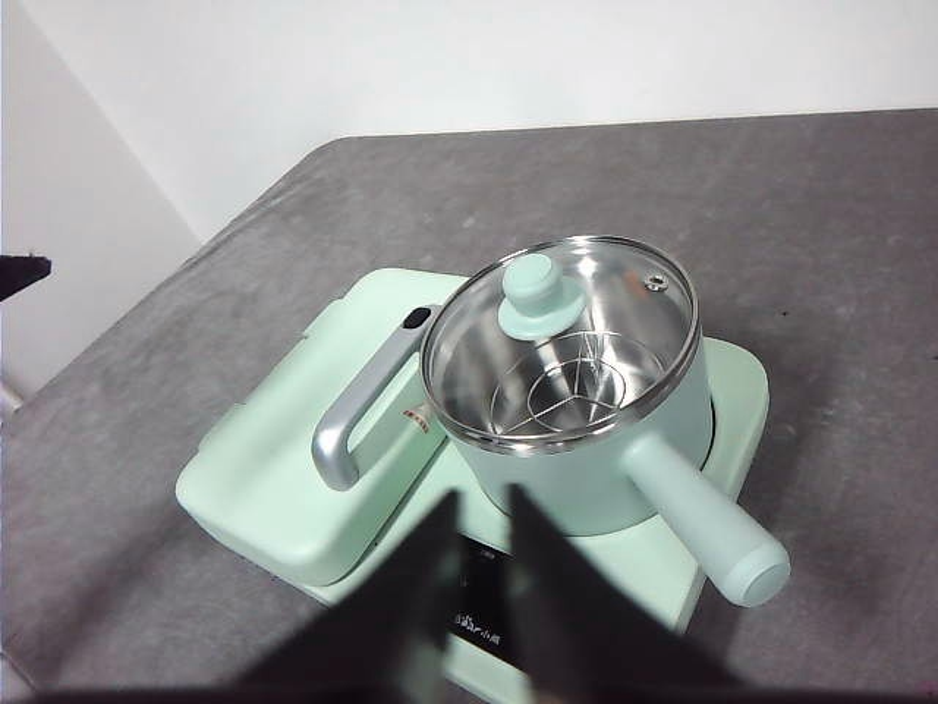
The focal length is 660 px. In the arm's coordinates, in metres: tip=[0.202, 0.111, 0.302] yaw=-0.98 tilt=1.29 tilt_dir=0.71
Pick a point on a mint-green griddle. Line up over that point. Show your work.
Mint-green griddle: at (252, 487)
Going straight down, the gripper lands: below the image
Offset right in the image ≈ -0.230 m
Offset up in the image ≈ 0.206 m
Image right, in the arm's axes = (cos(yaw), sin(yaw)) = (cos(-0.98), sin(-0.98)) = (0.557, -0.830)
Image up, in the arm's axes = (-sin(yaw), cos(yaw)) = (0.830, 0.557)
Move = offset right × image right + offset up × image up = -0.230 × (0.557, -0.830) + 0.206 × (0.830, 0.557) = (0.043, 0.306) m
New position = tip + move = (0.202, 0.111) + (0.043, 0.306) = (0.245, 0.417) m
Distance to move = √(0.043² + 0.306²) = 0.309 m
Lined up before moving (within 0.02 m)? 0.309 ≥ 0.02, so no
